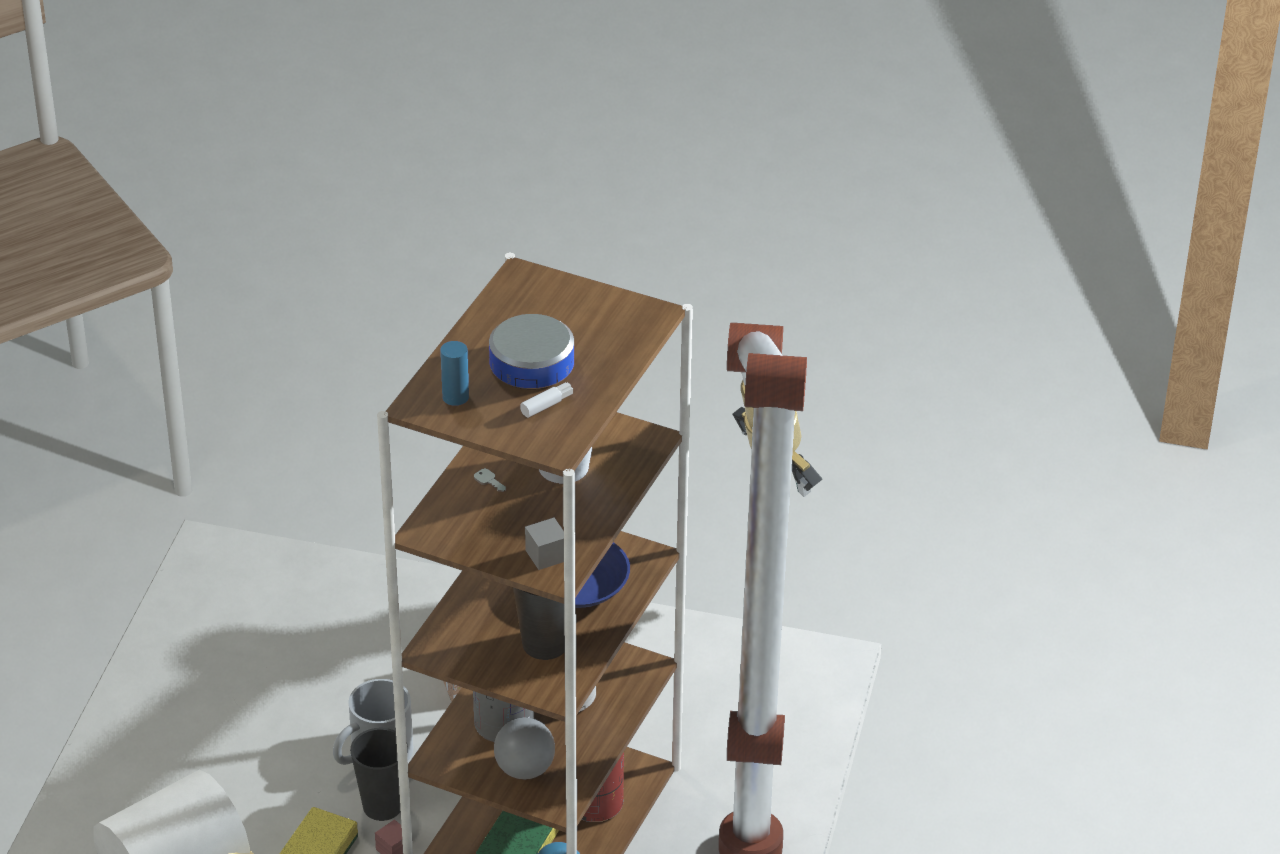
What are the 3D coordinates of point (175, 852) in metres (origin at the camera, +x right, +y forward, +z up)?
(-0.451, 3.053, -0.413)

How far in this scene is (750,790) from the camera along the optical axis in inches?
137.70

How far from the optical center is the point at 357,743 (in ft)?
11.778

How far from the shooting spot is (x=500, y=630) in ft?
11.032

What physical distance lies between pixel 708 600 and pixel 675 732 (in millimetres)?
1224

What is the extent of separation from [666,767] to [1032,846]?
98.4cm

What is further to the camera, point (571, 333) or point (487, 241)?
point (487, 241)

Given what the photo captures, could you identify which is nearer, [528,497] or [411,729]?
[528,497]

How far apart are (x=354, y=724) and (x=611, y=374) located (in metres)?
0.694

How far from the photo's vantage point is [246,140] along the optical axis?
5.775 metres

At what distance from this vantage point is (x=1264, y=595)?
4.881 m

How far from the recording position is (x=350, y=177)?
18.671 ft

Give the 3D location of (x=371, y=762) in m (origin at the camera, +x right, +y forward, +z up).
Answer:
(-0.309, 3.622, -0.386)

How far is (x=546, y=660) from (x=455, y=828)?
36.5 cm

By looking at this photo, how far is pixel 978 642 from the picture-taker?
15.738ft

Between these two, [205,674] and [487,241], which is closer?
[205,674]

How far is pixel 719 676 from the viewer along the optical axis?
3.804 m

